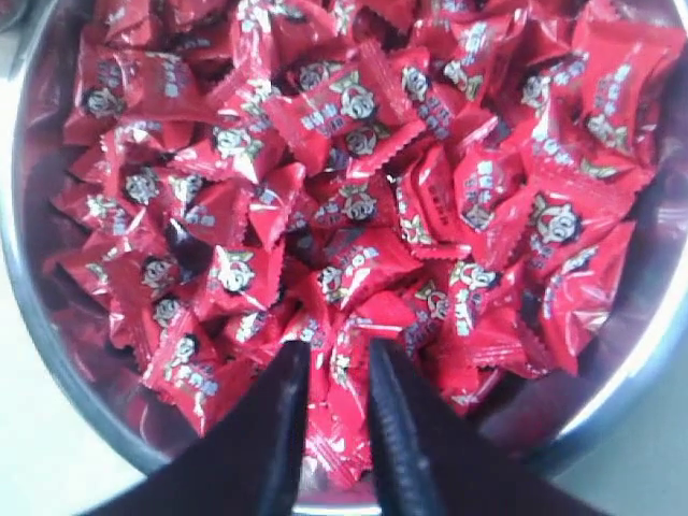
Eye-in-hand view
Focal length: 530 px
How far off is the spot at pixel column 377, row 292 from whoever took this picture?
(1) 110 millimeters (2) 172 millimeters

(2)

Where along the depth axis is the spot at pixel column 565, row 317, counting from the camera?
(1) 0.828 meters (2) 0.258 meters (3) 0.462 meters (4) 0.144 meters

(4)

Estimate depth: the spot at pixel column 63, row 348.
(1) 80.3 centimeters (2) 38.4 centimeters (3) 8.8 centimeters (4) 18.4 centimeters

(4)

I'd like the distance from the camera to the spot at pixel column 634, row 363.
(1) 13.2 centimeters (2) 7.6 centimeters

(1)

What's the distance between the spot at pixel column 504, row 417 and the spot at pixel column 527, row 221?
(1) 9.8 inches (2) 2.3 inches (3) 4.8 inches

(2)

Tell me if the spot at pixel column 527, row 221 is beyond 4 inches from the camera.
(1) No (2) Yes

(2)

